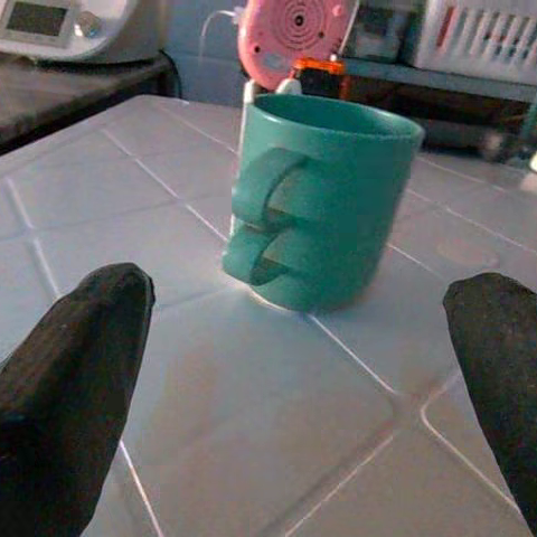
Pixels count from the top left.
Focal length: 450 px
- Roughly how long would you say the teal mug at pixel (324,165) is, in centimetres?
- 11.2 centimetres
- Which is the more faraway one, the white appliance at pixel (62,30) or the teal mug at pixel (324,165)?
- The white appliance
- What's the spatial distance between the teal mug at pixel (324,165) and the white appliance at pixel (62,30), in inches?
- 26.8 inches
